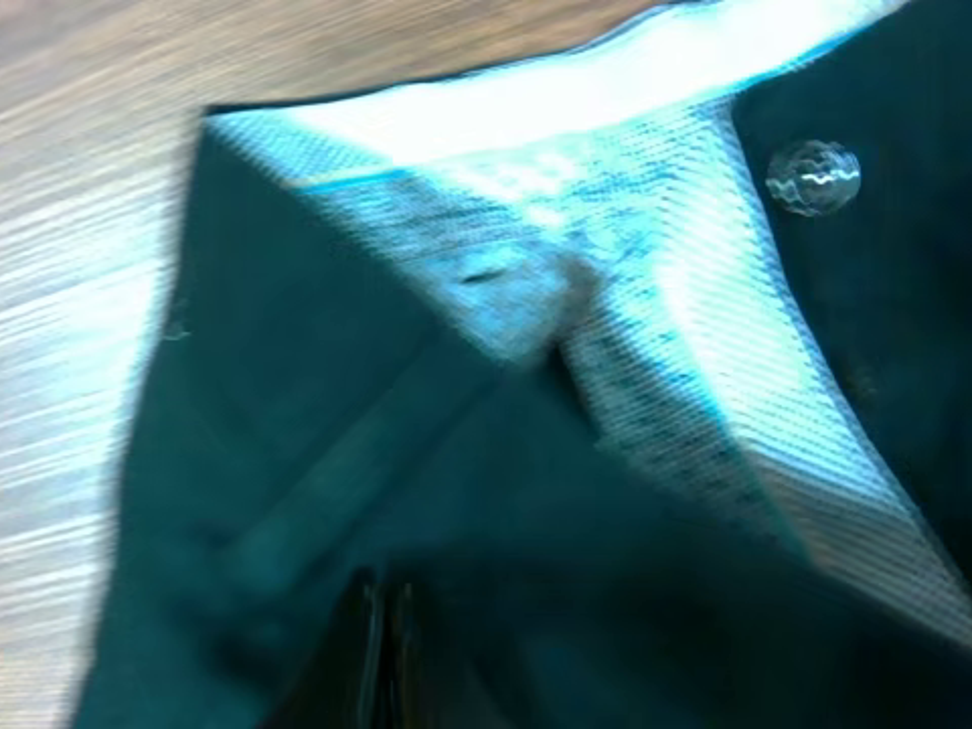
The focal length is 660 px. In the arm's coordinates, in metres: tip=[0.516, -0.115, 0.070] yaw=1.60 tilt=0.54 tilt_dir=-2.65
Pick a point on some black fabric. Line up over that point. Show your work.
Black fabric: at (912, 270)
Where the gripper would land: (461, 510)
Offset right in the picture ≈ 0.094 m
Offset up in the picture ≈ 0.055 m
Picture right, in the arm's axes = (cos(yaw), sin(yaw)) = (cos(1.60), sin(1.60)) = (-0.029, 1.000)
Picture up, in the arm's axes = (-sin(yaw), cos(yaw)) = (-1.000, -0.029)
Move = offset right * picture right + offset up * picture up = 0.094 * (-0.029, 1.000) + 0.055 * (-1.000, -0.029) = (-0.058, 0.092) m
Goal = tip + move = (0.516, -0.115) + (-0.058, 0.092) = (0.458, -0.023) m
Length of the move = sqrt((-0.058)^2 + 0.092^2) = 0.109 m
Lined up to begin with (within 0.02 m)? 0.109 >= 0.02, so no
